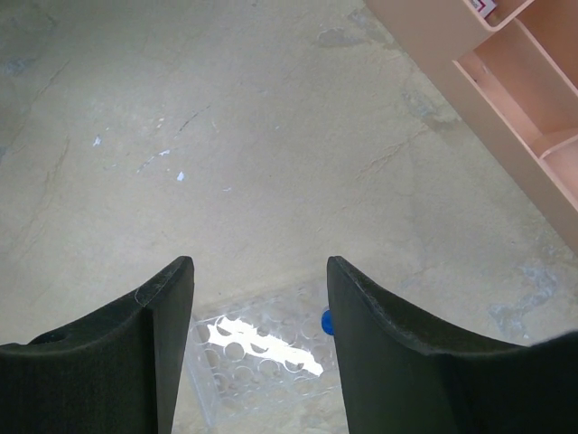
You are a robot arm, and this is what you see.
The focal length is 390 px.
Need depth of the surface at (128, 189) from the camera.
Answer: 297 millimetres.
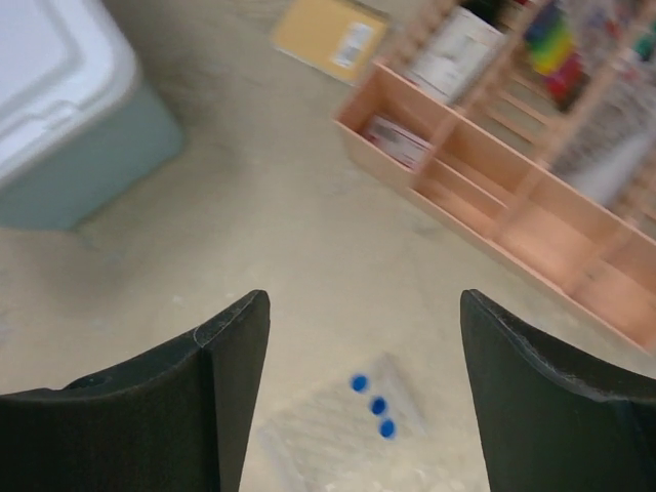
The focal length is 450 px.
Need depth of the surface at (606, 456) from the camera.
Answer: 56 millimetres.
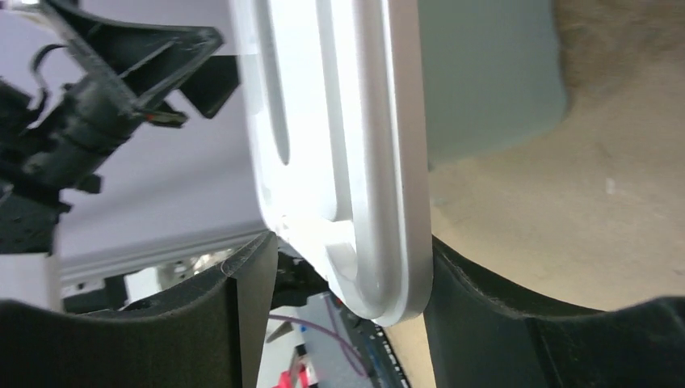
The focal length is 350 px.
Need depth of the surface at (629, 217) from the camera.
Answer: 191 millimetres.
